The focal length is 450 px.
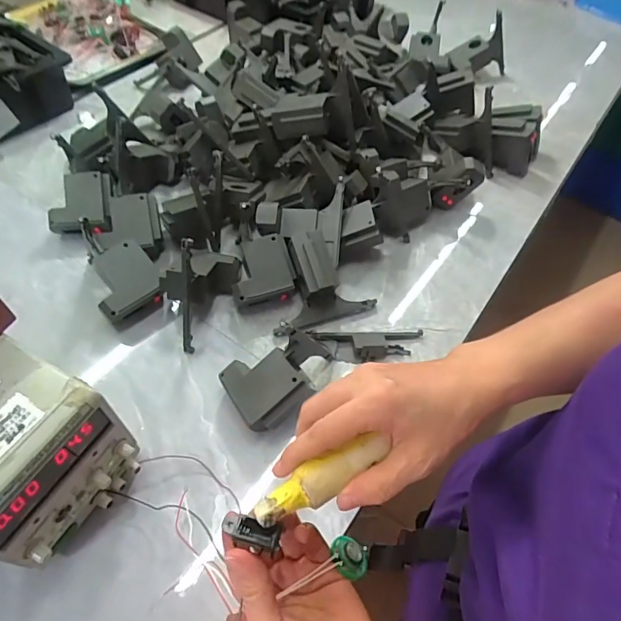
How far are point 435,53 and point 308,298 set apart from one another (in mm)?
627

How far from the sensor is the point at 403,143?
74.3 cm

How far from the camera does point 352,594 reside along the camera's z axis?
286 mm

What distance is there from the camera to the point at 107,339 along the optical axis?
0.56 m

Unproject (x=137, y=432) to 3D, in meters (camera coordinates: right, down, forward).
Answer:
(-0.186, 0.132, 0.484)

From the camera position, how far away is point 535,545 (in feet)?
0.75

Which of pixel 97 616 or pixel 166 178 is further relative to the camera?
pixel 166 178

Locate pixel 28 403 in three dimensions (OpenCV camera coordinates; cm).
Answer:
(-21.2, 7.0, 33.8)

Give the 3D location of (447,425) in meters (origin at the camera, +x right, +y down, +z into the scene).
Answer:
(0.079, 0.067, 0.259)

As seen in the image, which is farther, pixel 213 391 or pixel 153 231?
pixel 153 231

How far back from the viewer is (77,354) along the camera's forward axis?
0.55 m

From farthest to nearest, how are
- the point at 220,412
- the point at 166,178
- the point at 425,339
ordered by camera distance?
the point at 166,178, the point at 425,339, the point at 220,412

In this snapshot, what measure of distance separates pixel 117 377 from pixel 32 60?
0.63 metres

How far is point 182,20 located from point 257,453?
1.25 meters

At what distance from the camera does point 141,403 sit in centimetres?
50.3

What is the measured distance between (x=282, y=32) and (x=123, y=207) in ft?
1.73

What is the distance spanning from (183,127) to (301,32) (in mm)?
335

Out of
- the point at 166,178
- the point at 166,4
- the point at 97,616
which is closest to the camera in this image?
the point at 97,616

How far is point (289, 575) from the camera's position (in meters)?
0.29

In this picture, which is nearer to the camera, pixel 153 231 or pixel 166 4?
pixel 153 231

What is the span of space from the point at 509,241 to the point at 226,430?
0.49 meters

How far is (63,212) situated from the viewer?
621mm

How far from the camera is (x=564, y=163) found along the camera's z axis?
2.523ft
